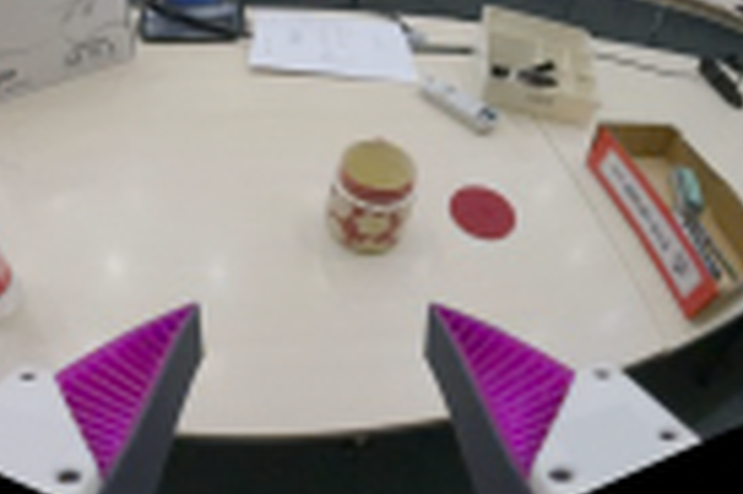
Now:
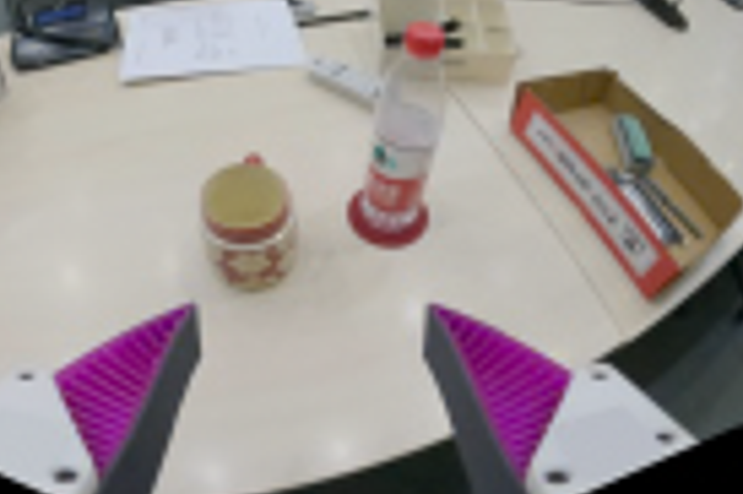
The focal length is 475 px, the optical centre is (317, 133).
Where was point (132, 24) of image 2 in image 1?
[262, 21]
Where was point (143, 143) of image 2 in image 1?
[269, 121]
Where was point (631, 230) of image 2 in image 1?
[681, 256]
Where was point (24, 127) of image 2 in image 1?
[151, 89]
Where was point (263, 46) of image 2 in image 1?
[379, 60]
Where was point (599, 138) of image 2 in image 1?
[660, 182]
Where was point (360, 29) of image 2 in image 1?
[463, 62]
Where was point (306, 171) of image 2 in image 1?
[414, 167]
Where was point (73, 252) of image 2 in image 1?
[196, 198]
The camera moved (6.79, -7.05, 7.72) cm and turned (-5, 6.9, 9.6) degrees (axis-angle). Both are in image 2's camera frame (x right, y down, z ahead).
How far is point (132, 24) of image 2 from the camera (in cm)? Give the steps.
Same point in image 1: (262, 21)
Lens distortion: too large to triangulate
Estimated depth ≈ 77.8 cm
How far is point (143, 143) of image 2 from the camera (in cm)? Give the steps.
Same point in image 1: (269, 121)
Lens distortion: too large to triangulate
Estimated depth ≈ 58.3 cm
